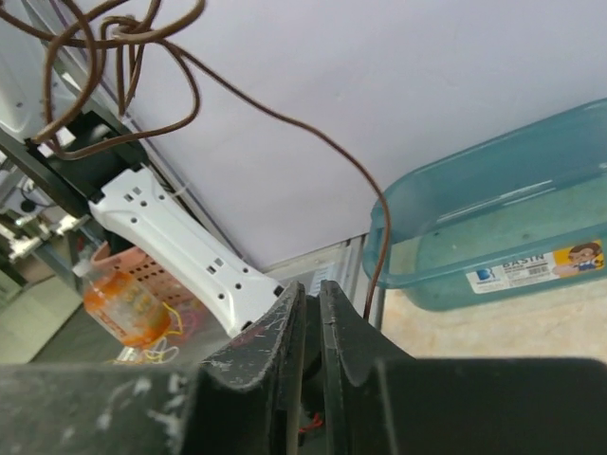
Input: What distance separates the surface at (582, 286) from the surface at (63, 193), in metres? Round it. Return JSON.
Output: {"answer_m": 0.52}
Input: What is the true 3D distance from the surface at (95, 340) to the surface at (465, 338), in metres? Round it. Return JSON.
Output: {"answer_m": 3.23}
Input: Quick one: the surface at (95, 340) or the surface at (582, 286), which is farther out from the camera? Return JSON.
Output: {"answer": "surface at (95, 340)"}
Input: From where the camera stands, is the surface at (222, 92) or the surface at (63, 193) closer? Return JSON.
Output: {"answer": "surface at (63, 193)"}
Input: Can you tell how much farther the camera is from the surface at (96, 155) than from the surface at (52, 55), in metres? Round it. Return JSON.
Output: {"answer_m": 0.06}
